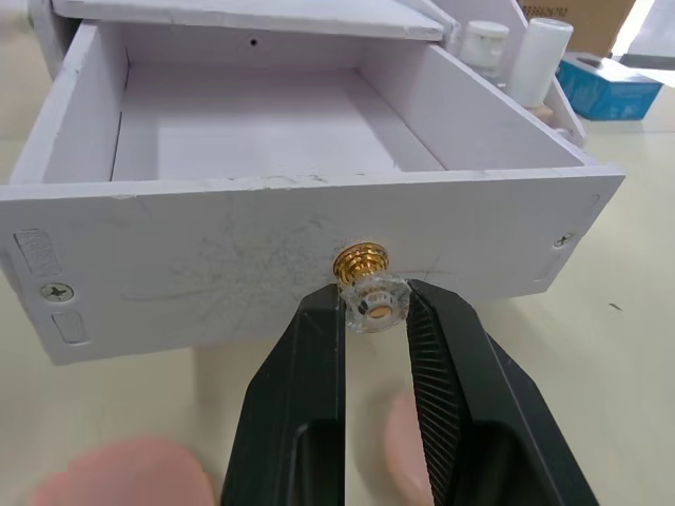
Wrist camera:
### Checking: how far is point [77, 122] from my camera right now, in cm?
About 10.7 centimeters from the camera.

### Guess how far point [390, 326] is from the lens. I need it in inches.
Its depth is about 3.8 inches.

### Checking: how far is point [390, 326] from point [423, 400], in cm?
About 2.1 centimeters, straight-line.

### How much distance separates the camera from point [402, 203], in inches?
Close to 3.7 inches.

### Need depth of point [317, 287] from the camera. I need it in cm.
The camera is 10.5 centimeters from point [317, 287].

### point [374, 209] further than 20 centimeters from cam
No.

